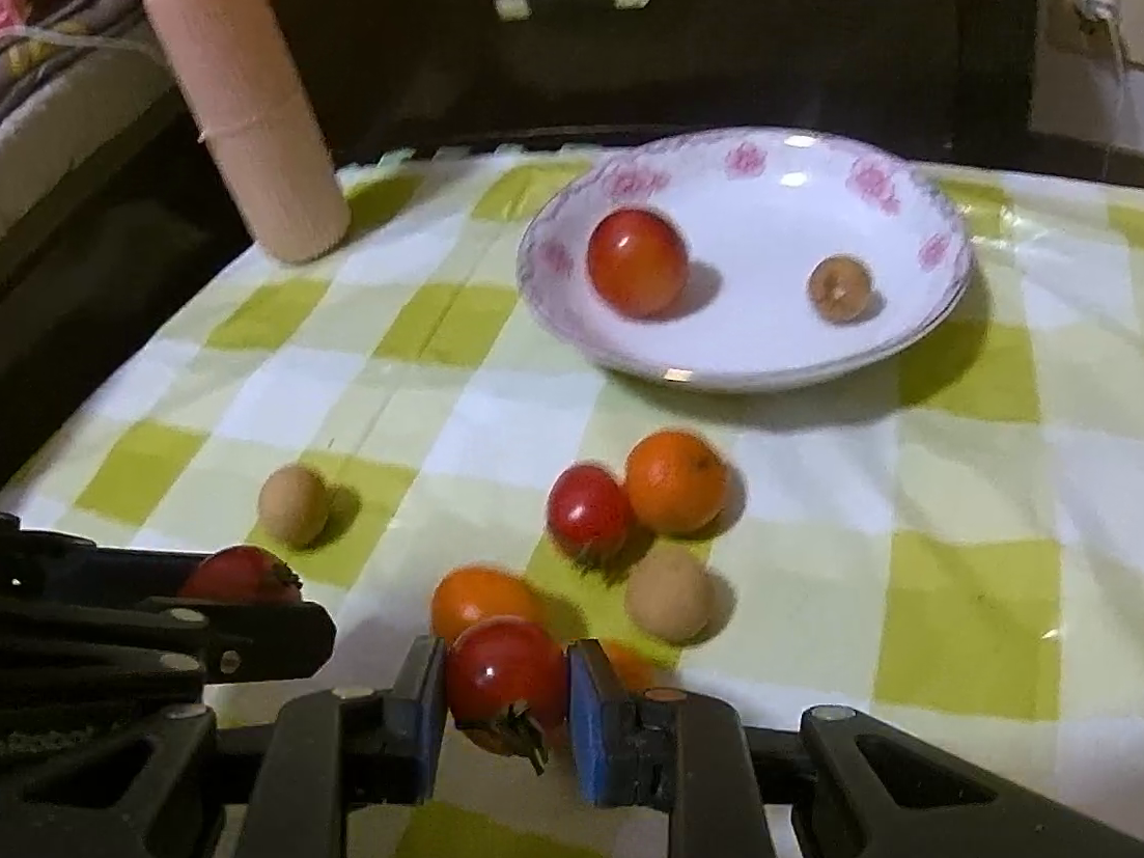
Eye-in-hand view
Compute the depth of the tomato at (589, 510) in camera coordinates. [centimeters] Maybe 23.3cm.
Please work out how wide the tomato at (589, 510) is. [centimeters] Best guess: 2.9cm.
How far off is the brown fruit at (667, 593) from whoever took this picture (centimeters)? Looks like 20.8cm.
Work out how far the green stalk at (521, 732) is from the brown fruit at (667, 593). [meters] About 0.087m apart.
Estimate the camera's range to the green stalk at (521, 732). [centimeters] Depth: 13.3cm.
